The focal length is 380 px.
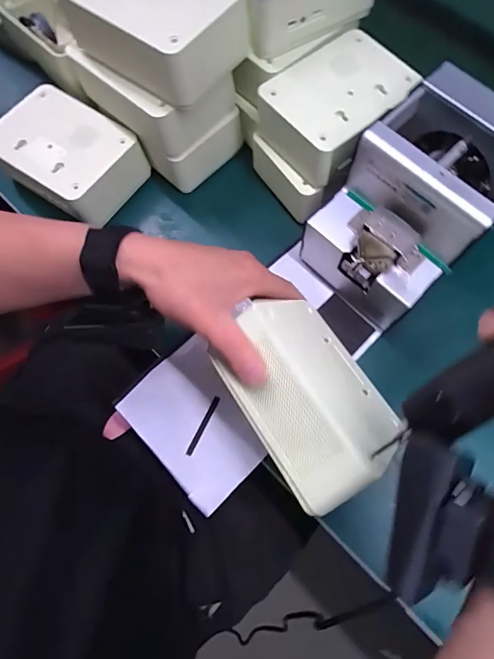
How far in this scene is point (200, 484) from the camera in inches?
14.54

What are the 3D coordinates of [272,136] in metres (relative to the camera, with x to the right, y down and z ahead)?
(0.029, -0.203, 0.388)

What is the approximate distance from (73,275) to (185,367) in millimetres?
144

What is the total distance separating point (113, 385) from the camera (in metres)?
0.511

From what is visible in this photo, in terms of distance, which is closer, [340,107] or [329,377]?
[329,377]

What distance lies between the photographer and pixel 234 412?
37.7 centimetres

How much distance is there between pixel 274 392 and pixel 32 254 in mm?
200

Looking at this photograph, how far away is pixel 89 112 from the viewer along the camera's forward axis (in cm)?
42.3

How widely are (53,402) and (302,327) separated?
349 millimetres

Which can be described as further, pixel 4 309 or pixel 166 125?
pixel 166 125

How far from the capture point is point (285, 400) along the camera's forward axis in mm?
250

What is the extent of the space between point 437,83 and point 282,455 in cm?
32.9

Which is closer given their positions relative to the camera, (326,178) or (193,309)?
(193,309)

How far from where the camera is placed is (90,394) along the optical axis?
0.507 meters

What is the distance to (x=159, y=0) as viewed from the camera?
309 mm

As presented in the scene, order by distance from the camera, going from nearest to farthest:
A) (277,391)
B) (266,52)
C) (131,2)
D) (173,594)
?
1. (277,391)
2. (131,2)
3. (266,52)
4. (173,594)

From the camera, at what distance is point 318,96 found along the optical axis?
0.347 meters

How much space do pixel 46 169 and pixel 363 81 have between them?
332mm

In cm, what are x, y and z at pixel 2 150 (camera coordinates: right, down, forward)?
(-25.0, -18.8, 41.2)

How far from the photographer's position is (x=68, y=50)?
37.4 cm

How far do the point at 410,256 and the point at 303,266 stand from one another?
124 millimetres

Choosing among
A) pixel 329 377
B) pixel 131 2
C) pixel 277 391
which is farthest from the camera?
pixel 131 2

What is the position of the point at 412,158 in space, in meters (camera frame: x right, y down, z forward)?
(0.134, -0.138, 0.287)
